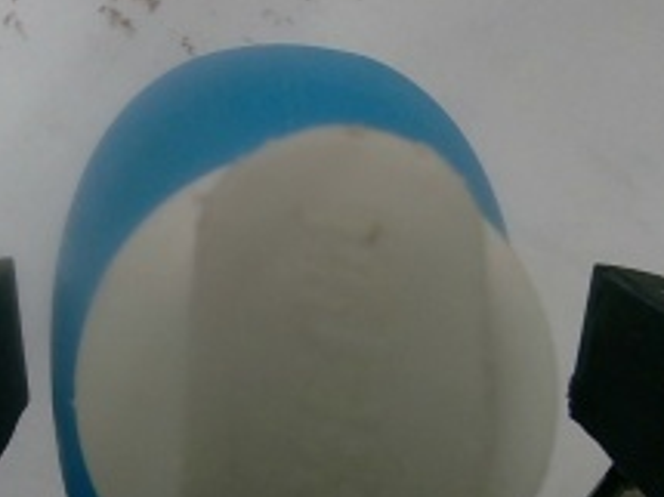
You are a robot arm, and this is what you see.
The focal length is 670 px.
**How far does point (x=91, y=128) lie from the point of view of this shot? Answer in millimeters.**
~224 mm

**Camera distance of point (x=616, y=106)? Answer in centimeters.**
~25.2 cm

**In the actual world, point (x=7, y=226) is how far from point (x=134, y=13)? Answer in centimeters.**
~8.7 cm

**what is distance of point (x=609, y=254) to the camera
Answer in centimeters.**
~25.0 cm

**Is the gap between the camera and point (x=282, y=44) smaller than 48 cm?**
yes

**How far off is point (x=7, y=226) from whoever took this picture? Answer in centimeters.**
~21.8 cm

